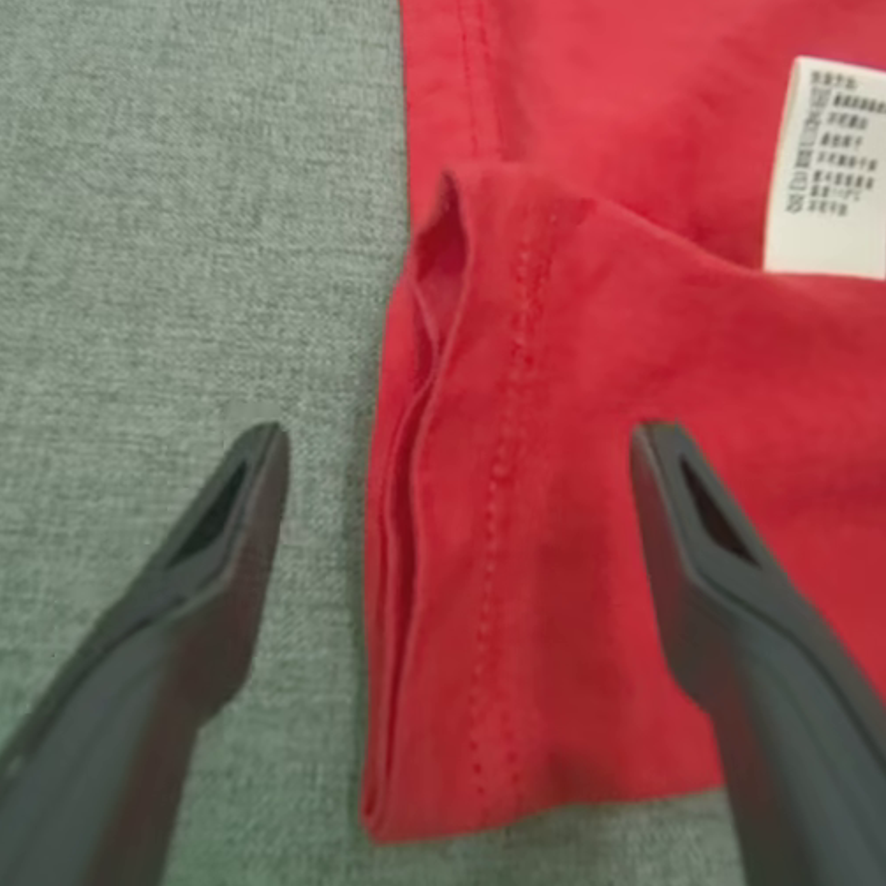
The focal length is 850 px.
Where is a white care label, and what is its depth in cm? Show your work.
Pixel: (841, 171)
Edges: (820, 273), (861, 67)
Size in the image = sqrt((861 - 820)**2 + (273 - 67)**2) = 210 px
Real size ~ 3.1 cm
Depth = focal length * real size / size in the image = 850 * 3.1 / 210 = 12.5 cm
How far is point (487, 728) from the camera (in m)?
0.099
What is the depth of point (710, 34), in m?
0.175
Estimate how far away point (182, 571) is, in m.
0.081
